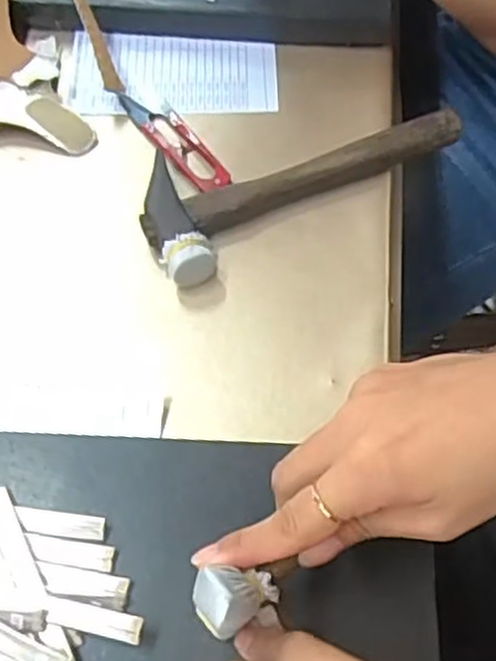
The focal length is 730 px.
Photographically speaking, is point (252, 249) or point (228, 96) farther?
point (228, 96)

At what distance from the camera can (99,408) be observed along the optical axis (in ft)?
1.32

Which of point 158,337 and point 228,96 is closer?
point 158,337

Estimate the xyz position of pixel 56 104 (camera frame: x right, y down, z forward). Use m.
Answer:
(-0.123, -0.145, 0.504)

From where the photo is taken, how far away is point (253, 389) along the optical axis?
1.347 feet

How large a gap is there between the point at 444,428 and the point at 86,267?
26.4 centimetres

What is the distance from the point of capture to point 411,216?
0.63 meters

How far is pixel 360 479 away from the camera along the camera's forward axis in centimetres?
26.1

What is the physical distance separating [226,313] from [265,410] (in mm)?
65

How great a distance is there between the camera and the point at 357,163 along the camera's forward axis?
46.8cm

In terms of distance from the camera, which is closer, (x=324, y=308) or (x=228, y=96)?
(x=324, y=308)

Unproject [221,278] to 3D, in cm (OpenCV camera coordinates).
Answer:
(-1.5, -2.9, 44.6)

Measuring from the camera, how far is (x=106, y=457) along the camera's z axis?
0.37 m

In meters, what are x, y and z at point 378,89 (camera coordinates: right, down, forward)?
(0.093, -0.166, 0.526)

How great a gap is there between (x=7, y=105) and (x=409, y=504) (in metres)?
0.39

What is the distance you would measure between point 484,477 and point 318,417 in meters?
0.15

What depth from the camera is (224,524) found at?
1.143ft

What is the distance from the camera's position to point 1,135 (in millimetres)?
497

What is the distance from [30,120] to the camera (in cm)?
49.9

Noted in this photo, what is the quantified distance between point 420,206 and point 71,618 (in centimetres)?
45.3

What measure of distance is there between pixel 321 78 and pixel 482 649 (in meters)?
0.41
